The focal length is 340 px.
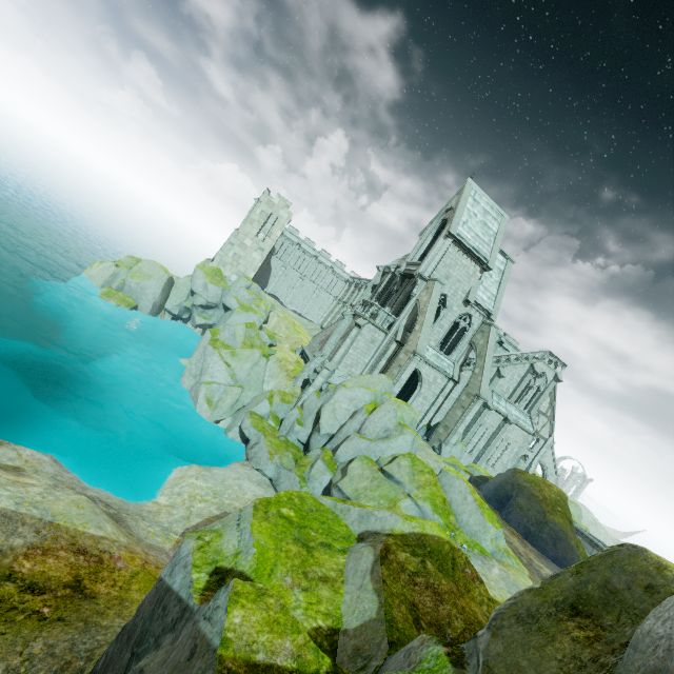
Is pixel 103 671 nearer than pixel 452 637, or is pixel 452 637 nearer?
pixel 452 637

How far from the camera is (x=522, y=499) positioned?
20.8 m

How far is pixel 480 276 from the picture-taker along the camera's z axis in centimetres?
2980

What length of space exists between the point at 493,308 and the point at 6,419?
34.6 m

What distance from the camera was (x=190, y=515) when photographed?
50.6 feet

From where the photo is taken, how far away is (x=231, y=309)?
43.7m

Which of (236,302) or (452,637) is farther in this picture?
(236,302)

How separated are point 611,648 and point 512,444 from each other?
120ft

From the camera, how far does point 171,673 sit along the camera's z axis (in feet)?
10.0

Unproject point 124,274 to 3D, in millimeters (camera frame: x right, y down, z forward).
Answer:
(-25109, -7414, 39875)

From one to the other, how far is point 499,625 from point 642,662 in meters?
1.13

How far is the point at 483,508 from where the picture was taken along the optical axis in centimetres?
1484

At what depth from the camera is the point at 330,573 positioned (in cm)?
520

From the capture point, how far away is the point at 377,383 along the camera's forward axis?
2353 cm

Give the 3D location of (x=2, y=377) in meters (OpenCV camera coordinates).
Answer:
(-19.67, 2.39, 19.83)

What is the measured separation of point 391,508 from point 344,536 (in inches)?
391

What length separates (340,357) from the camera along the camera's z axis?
92.4ft

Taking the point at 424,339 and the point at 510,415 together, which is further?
the point at 510,415

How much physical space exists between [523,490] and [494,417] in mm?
12605

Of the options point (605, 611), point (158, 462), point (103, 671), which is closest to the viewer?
point (605, 611)

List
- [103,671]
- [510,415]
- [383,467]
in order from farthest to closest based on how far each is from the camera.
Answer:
[510,415] → [383,467] → [103,671]

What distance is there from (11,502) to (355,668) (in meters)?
9.09

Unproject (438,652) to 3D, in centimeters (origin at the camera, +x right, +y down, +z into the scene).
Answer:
(95, 295, 316)
